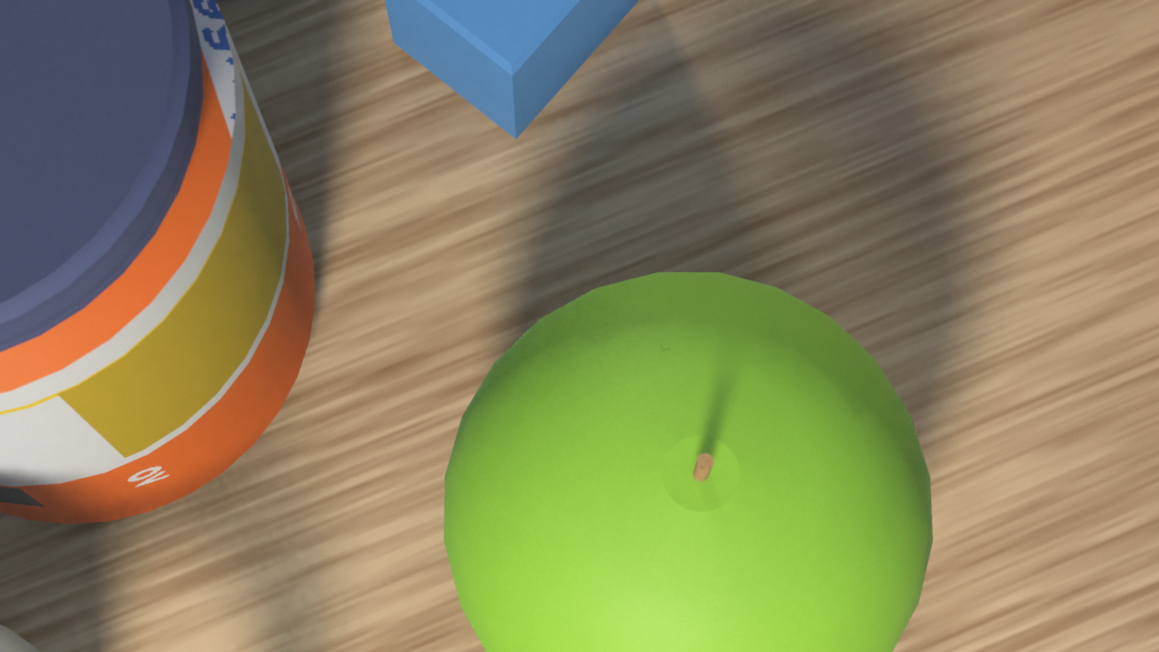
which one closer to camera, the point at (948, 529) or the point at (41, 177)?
That's the point at (41, 177).
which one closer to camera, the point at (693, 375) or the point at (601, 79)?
That's the point at (693, 375).
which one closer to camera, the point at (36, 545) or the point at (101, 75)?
That's the point at (101, 75).
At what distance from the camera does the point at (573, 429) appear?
About 0.336 metres from the camera.
